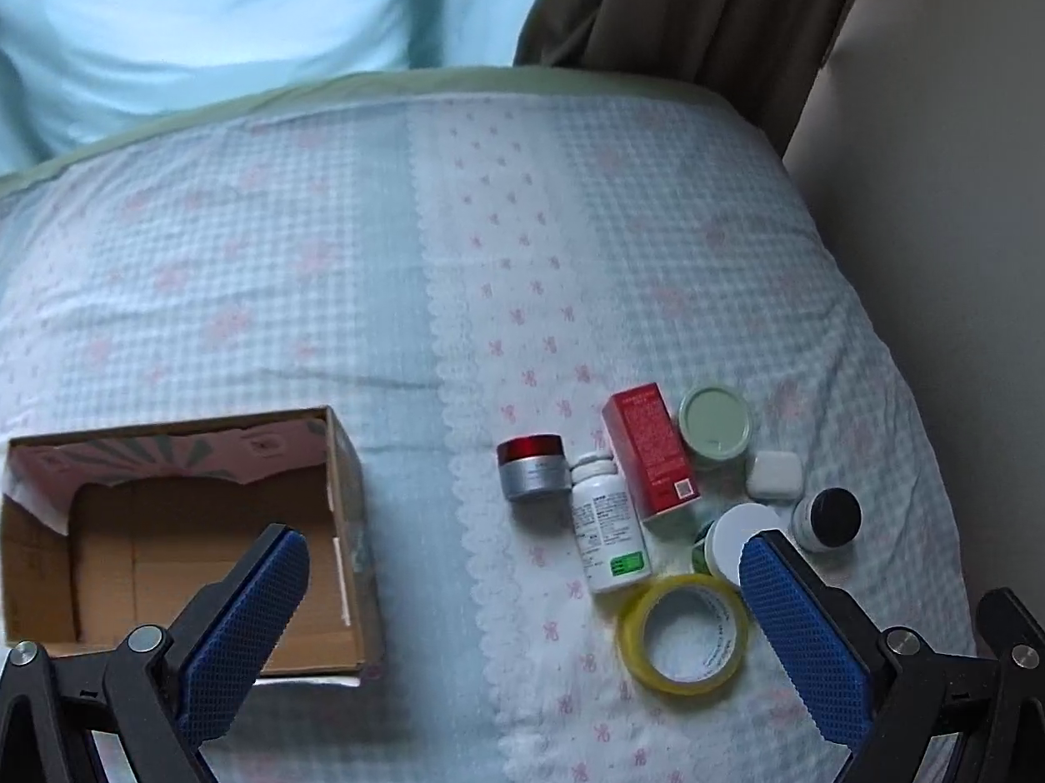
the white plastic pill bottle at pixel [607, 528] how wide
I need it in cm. about 4.7 cm
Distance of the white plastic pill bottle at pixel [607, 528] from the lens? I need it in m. about 0.358 m
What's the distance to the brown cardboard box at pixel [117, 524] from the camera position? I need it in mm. about 336 mm
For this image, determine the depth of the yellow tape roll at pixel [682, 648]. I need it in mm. about 360 mm
